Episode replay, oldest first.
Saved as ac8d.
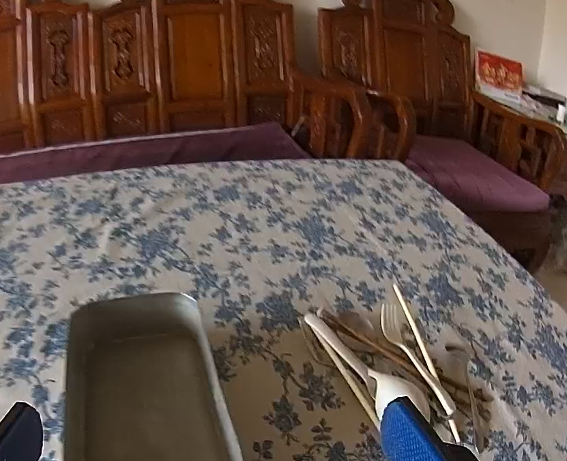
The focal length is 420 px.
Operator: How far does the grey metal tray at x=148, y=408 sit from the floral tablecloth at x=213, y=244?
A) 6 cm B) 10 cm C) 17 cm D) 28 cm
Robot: D)
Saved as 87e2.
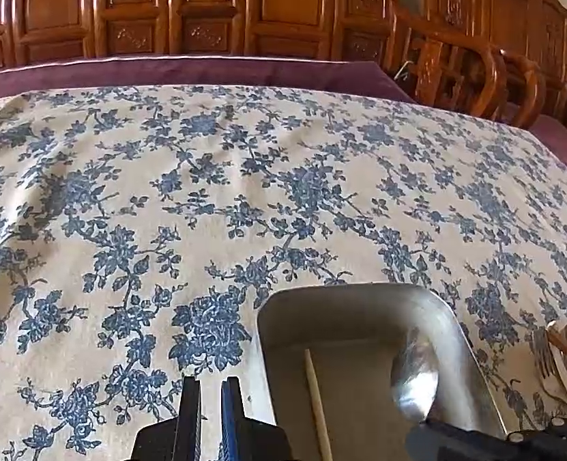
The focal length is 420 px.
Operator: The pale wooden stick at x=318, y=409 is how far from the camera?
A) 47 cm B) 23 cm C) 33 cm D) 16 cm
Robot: B)
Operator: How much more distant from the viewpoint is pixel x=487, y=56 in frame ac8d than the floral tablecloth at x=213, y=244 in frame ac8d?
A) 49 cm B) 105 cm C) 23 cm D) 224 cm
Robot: B)
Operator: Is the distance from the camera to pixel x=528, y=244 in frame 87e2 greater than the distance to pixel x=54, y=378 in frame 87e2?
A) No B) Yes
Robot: B)
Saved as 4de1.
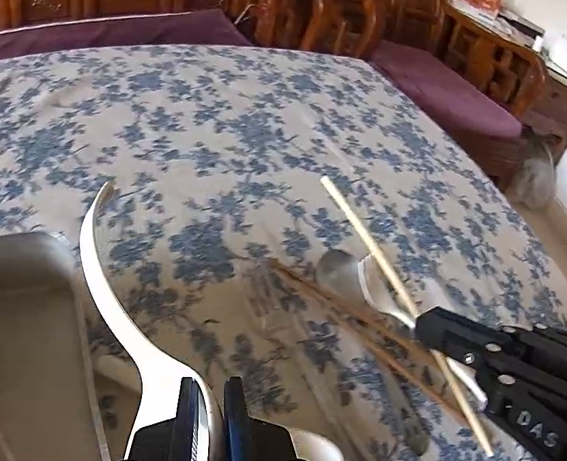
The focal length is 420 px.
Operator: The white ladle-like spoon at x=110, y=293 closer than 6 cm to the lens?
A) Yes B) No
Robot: B)
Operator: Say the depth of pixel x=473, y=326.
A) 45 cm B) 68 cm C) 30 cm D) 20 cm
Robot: D)
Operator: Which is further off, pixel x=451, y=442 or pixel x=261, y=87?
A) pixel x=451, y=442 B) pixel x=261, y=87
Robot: B)
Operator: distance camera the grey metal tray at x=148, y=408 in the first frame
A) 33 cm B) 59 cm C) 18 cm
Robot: A)
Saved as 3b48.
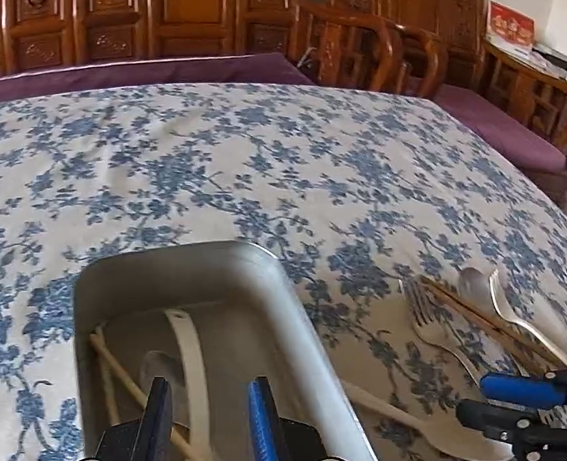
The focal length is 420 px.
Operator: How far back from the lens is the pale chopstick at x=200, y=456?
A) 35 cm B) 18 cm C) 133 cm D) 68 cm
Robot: B)
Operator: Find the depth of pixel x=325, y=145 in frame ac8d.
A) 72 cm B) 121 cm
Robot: B)
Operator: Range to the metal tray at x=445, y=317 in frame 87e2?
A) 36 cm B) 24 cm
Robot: B)
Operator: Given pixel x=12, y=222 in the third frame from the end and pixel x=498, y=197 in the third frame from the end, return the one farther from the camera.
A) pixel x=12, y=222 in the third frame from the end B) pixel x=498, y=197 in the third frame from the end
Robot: B)
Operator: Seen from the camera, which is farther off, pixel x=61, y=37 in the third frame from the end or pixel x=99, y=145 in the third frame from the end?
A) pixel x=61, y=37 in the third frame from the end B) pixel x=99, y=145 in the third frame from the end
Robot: A)
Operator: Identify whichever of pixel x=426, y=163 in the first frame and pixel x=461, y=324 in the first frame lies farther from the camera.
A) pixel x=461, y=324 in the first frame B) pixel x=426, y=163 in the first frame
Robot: B)
